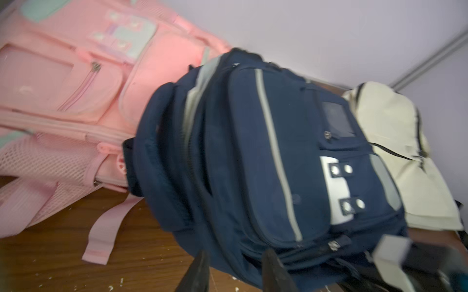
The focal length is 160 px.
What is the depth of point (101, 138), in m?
0.201
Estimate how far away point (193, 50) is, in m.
0.315
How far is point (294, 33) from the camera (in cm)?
44.1
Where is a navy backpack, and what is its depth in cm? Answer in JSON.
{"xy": [256, 169], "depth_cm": 16.2}
